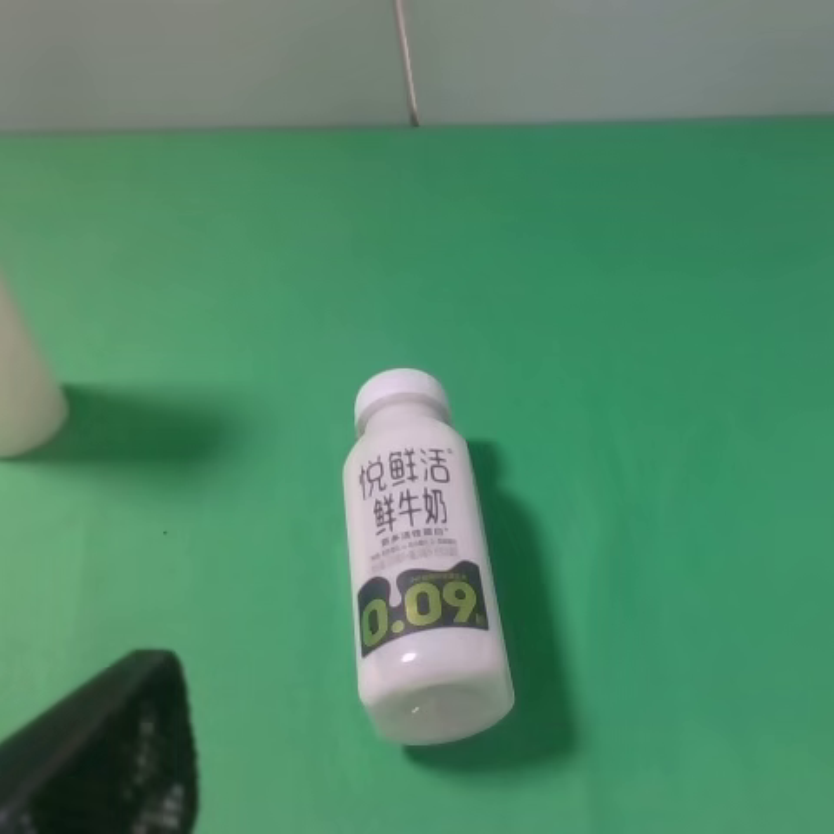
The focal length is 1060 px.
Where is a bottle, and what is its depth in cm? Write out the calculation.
Pixel: (424, 558)
Edge pixels: (350, 567), (487, 545)
Size in the image = sqrt((487 - 350)^2 + (567 - 545)^2) = 139 px
Actual size: about 5.0 cm
Distance from the camera = focal length * actual size / size in the image = 1060 * 5.0 / 139 = 38.1 cm
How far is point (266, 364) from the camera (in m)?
0.526
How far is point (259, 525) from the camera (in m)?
0.457
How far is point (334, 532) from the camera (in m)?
0.454
